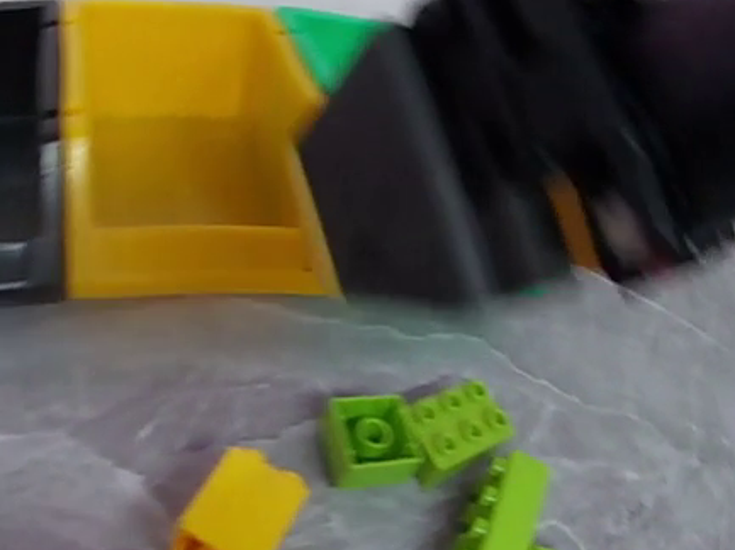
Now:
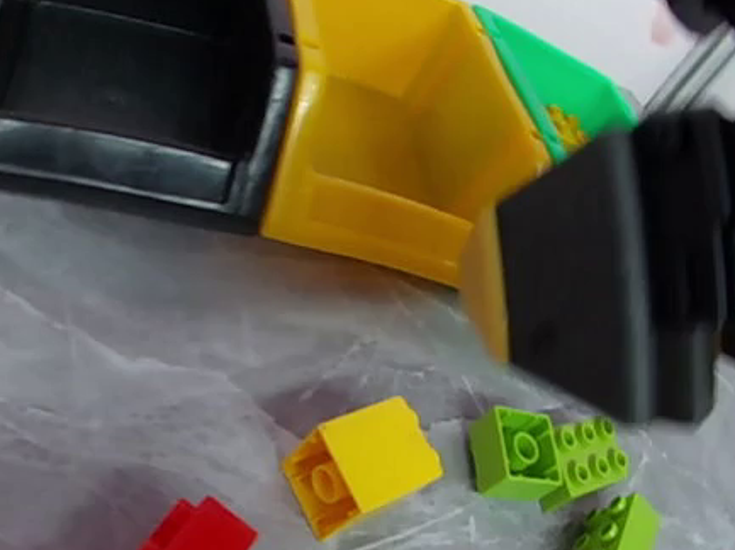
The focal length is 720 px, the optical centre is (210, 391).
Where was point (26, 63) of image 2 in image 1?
out of view
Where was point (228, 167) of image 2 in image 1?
[22, 247]
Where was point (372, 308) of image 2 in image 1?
[208, 334]
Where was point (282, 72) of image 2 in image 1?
[48, 147]
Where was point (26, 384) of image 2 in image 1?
out of view
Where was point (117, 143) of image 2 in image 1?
out of view
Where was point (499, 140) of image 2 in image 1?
hidden
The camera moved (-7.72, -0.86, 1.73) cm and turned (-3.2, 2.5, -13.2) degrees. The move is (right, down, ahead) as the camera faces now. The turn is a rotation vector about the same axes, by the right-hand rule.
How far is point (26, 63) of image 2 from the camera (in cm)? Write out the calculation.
In image 1: out of view, so can't triangulate
Depth ≈ 31.1 cm
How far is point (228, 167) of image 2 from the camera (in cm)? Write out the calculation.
In image 1: (22, 247)
Lens distortion: too large to triangulate
Depth ≈ 25.4 cm
